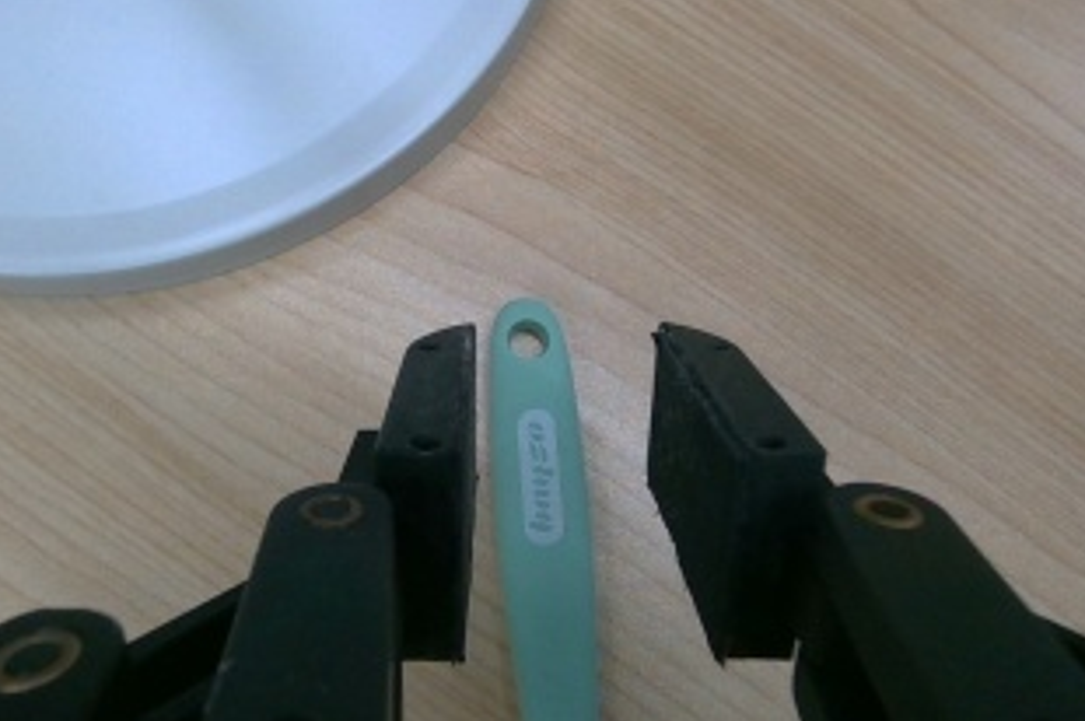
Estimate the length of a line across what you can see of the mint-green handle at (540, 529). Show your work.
Real size ≈ 1.7 cm
Edge pixels: (497, 534), (591, 525)
Size in the image = √((591 - 497)² + (534 - 525)²) = 94 px
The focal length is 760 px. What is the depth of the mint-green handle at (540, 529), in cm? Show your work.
Depth = focal length · real size / size in the image = 760 · 1.7 / 94 = 13.7 cm
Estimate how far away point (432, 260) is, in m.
0.158
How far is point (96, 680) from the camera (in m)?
0.053
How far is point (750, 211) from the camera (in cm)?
16.2
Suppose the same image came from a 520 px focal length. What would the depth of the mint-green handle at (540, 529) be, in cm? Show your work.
Depth = focal length · real size / size in the image = 520 · 1.7 / 94 = 9.4 cm
